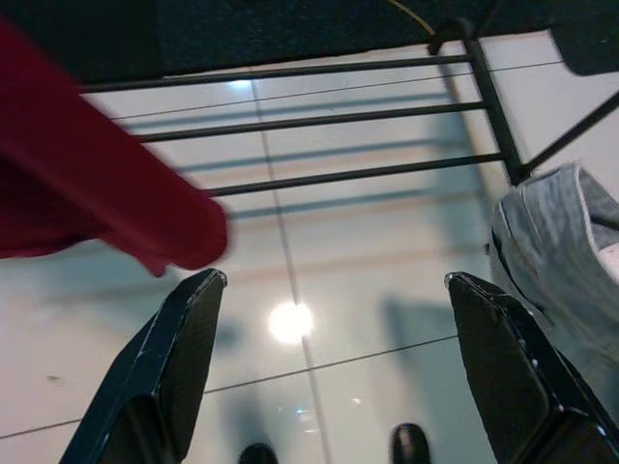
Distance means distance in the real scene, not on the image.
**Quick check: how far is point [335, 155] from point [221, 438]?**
approximately 54.3 cm

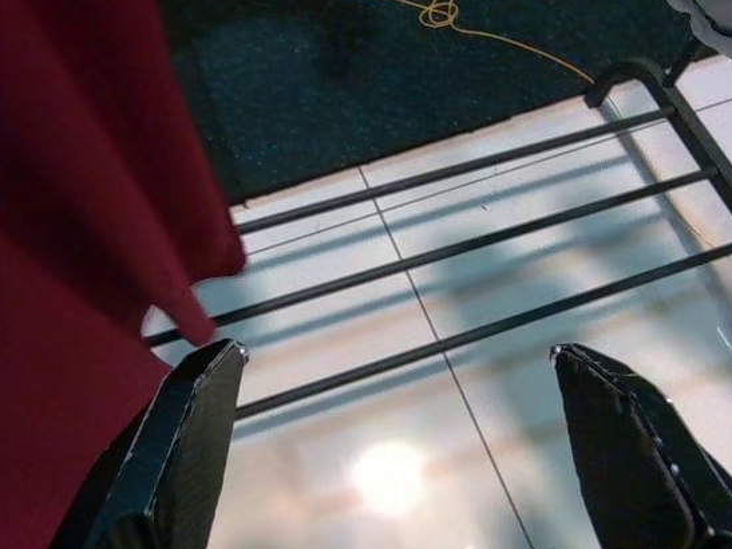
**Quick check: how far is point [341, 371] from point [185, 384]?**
approximately 61.1 cm

